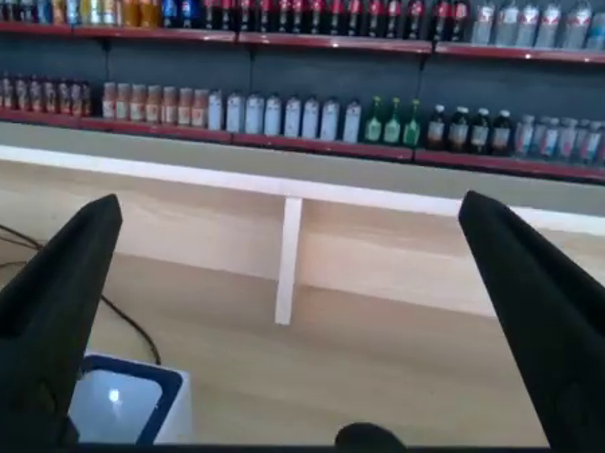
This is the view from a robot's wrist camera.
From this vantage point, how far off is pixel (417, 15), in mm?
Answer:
around 1638 millimeters
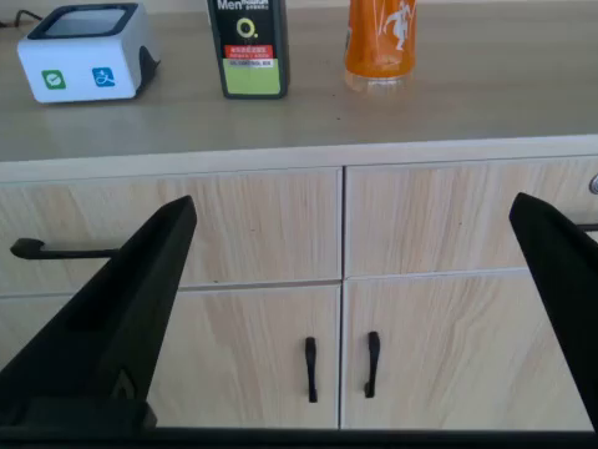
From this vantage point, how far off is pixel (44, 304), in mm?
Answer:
around 367 millimeters
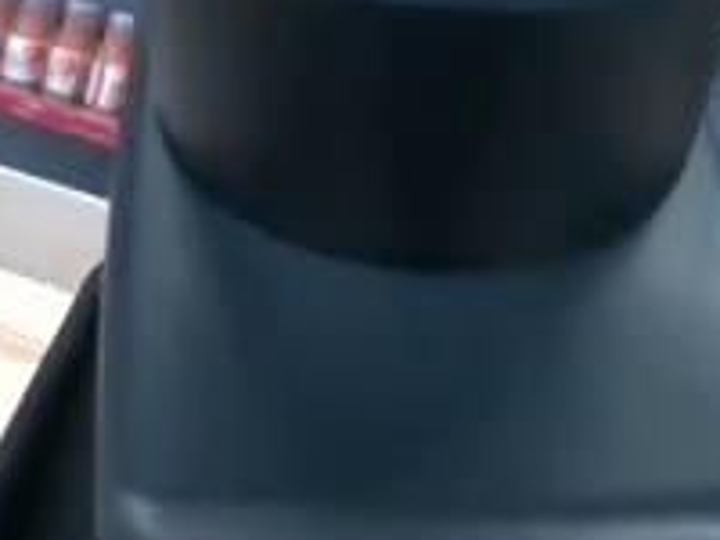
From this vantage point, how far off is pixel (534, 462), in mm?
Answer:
around 62 millimeters
